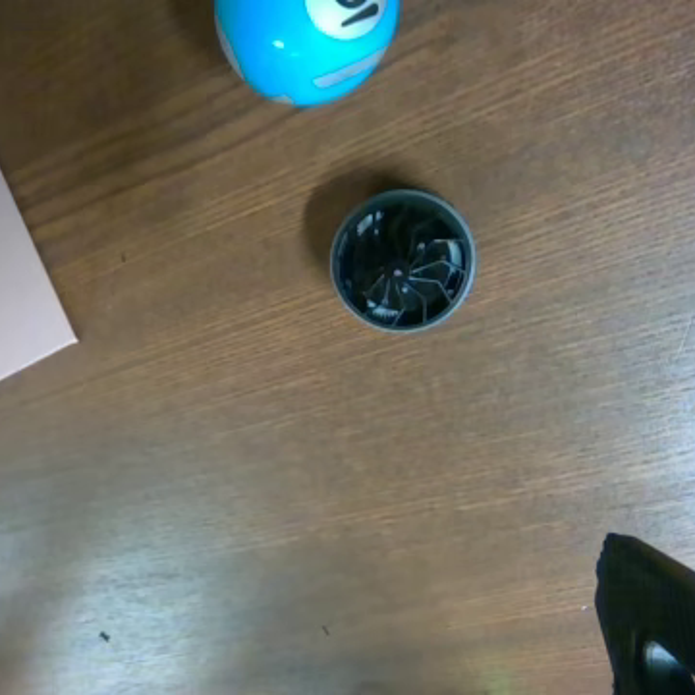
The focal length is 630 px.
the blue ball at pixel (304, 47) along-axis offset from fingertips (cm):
14
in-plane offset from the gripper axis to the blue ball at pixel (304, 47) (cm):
1 right, then 7 up
